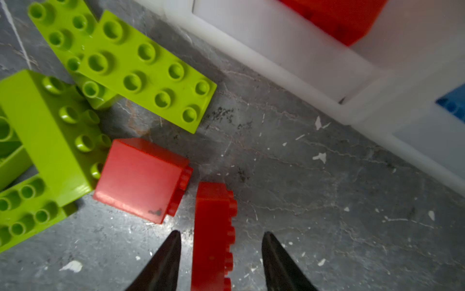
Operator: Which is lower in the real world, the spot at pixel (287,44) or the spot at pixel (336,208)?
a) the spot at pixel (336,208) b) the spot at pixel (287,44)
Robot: a
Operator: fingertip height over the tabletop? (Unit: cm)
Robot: 2.9 centimetres
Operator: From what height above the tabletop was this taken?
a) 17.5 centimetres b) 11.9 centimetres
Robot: b
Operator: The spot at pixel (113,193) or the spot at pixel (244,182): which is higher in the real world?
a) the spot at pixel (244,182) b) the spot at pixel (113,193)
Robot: b
